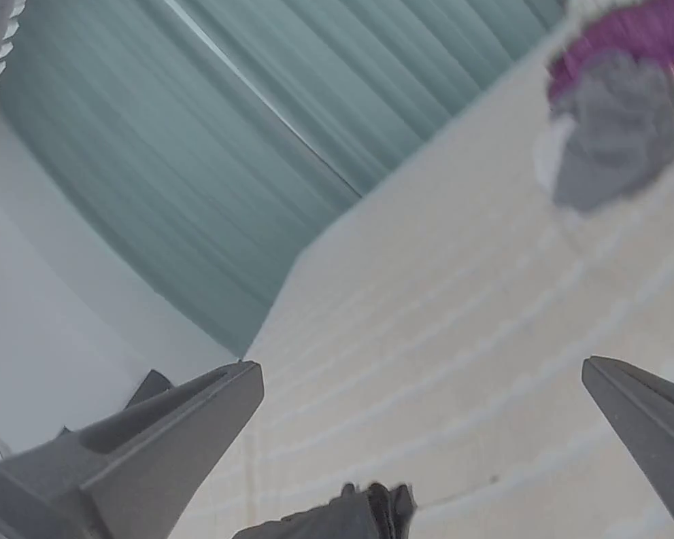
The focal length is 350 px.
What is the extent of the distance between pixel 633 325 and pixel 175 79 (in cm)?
203.6

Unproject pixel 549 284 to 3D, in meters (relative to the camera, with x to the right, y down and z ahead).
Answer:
(0.227, 0.024, 0.340)

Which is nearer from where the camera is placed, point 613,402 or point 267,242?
point 613,402

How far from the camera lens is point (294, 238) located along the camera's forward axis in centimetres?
200.3

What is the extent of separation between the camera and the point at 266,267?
2.17m

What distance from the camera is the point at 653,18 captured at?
27.0 centimetres

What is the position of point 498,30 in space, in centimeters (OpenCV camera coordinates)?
(67.4, -102.2, 117.8)

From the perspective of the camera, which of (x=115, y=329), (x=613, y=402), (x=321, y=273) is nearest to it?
(x=613, y=402)

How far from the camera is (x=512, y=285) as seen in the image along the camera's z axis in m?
0.39

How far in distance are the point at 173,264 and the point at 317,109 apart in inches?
58.03

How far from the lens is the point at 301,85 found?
150.9 cm

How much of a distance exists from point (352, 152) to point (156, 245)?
1.50m

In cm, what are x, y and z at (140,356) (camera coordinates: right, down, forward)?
(-128.2, 59.4, 224.3)

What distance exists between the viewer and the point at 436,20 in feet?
3.98

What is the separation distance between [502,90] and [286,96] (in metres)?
1.03

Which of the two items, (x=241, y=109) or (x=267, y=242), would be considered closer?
(x=241, y=109)

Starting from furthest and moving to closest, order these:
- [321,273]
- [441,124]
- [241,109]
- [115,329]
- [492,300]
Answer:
[115,329] → [241,109] → [441,124] → [321,273] → [492,300]

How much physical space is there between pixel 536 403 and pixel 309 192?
1.66m

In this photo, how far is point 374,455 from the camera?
0.40 metres

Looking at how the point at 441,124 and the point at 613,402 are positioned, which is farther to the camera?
the point at 441,124

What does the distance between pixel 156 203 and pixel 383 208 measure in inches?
64.39

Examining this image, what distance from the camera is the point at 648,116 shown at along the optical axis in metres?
0.26

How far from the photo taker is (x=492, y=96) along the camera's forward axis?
0.97 meters
